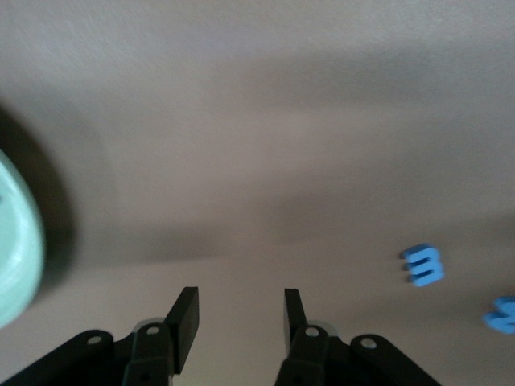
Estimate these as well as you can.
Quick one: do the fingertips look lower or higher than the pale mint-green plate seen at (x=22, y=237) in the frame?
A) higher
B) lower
B

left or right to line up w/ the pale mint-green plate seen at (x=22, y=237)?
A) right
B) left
B

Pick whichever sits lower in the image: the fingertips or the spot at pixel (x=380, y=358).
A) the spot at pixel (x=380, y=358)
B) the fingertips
A

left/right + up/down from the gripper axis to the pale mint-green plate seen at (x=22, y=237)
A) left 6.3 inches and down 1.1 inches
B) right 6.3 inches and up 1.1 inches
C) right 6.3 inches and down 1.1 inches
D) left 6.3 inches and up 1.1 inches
D

